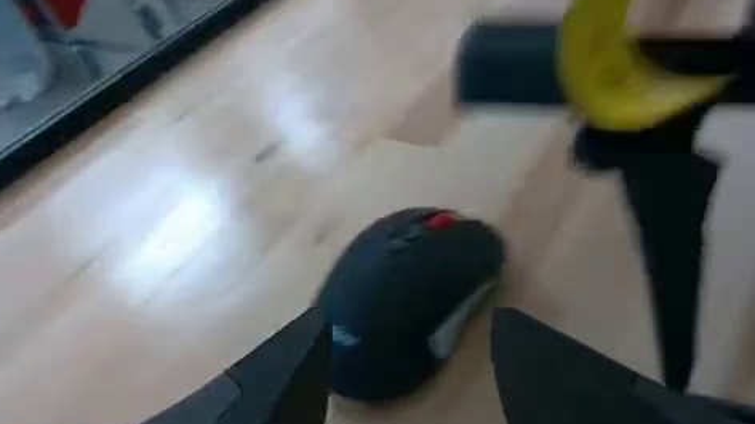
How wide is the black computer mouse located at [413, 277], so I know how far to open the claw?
59 millimetres
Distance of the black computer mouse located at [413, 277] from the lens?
206 millimetres
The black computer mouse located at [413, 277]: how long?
94 millimetres
